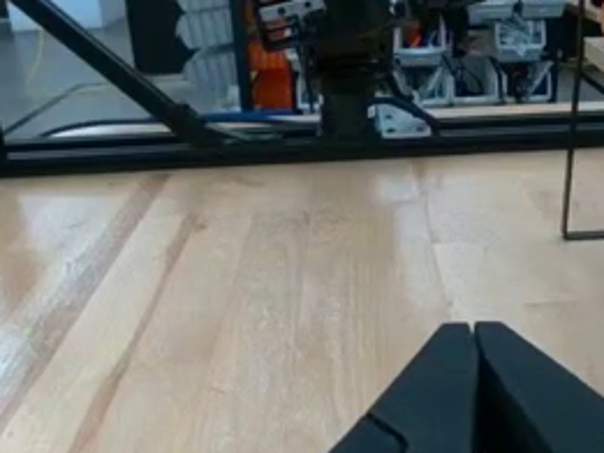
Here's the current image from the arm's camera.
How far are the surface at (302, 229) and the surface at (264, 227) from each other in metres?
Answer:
Approximately 0.03 m
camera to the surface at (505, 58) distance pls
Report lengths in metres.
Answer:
Approximately 2.28 m
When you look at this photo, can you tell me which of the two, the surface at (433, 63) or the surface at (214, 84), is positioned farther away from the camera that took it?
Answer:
The surface at (214, 84)
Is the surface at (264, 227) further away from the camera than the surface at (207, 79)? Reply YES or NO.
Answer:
NO
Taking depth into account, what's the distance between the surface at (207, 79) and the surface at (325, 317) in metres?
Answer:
Approximately 2.54 m
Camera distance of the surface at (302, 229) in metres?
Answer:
Approximately 0.60 m
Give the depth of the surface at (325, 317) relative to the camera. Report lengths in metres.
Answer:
Approximately 0.47 m
